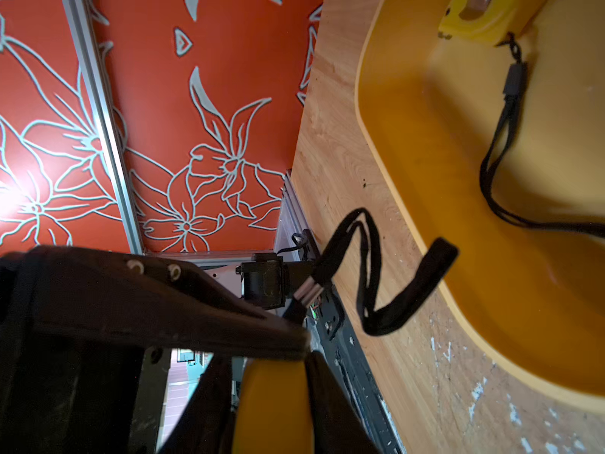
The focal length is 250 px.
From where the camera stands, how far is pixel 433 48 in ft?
0.742

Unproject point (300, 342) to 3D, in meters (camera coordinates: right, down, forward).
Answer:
(-0.001, 0.032, 0.077)

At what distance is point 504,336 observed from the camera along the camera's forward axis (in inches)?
5.37

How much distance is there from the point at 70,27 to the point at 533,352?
683 millimetres

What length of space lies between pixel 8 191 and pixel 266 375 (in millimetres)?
827

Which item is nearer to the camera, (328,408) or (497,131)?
(328,408)

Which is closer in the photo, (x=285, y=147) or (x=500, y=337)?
(x=500, y=337)

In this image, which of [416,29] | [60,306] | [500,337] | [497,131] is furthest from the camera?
[416,29]

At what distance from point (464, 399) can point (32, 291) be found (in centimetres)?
27.7

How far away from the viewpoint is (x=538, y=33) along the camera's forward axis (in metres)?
0.169

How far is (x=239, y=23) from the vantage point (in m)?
0.475

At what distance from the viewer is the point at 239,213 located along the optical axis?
0.737 m

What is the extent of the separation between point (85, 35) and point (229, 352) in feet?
1.966

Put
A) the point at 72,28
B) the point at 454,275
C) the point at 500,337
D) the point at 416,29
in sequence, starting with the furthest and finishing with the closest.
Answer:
the point at 72,28 → the point at 416,29 → the point at 454,275 → the point at 500,337

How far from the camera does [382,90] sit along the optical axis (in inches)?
9.26

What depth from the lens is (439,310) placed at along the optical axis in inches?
9.44

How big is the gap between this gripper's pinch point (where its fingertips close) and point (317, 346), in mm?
416

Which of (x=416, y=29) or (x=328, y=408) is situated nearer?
(x=328, y=408)

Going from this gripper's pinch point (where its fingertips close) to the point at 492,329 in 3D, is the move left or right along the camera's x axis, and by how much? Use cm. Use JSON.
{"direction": "right", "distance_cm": 10.4}

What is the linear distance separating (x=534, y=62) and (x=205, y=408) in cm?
24.0

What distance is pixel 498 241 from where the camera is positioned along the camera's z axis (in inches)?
6.85

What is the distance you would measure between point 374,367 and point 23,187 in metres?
0.810

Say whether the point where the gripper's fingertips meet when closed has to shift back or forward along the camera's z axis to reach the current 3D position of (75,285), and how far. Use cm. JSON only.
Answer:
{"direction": "back", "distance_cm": 3.0}

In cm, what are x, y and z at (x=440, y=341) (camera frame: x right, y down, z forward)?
(11.7, 9.3, 23.9)

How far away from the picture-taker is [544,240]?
0.167 meters

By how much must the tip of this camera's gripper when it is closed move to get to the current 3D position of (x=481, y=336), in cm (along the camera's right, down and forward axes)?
(9.7, 0.1, 4.1)

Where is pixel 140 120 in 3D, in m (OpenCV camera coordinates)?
(-0.359, -0.219, 0.517)
